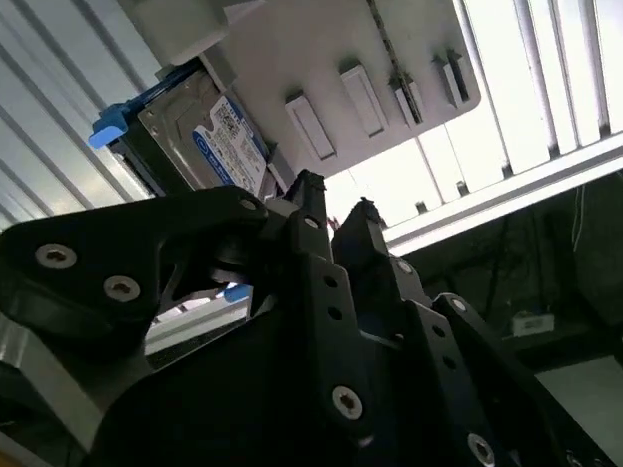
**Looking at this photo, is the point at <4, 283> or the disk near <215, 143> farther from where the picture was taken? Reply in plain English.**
It would be the disk near <215, 143>.

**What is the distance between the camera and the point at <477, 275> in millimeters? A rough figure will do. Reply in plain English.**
That's 1421 millimeters.

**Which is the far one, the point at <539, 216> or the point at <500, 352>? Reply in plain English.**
The point at <539, 216> is more distant.

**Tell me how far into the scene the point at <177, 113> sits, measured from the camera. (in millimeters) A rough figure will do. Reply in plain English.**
Roughly 203 millimeters from the viewpoint.

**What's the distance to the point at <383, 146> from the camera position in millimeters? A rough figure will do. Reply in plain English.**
Maybe 330 millimeters.

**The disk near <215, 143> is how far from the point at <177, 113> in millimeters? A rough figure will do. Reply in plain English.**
Around 33 millimeters.

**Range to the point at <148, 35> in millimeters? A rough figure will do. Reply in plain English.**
Around 162 millimeters.

